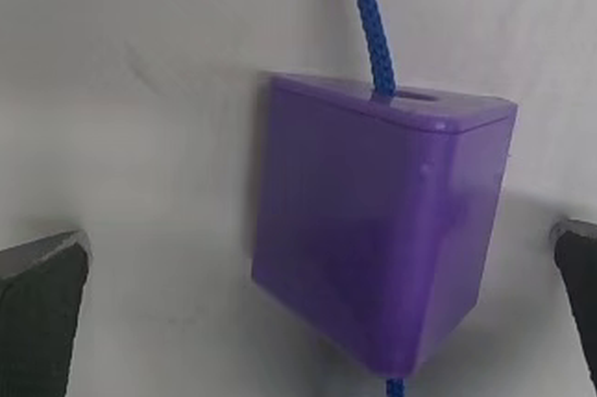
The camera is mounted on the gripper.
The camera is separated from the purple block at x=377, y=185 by 7.8 centimeters.
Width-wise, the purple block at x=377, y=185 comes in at 2.8 centimeters.
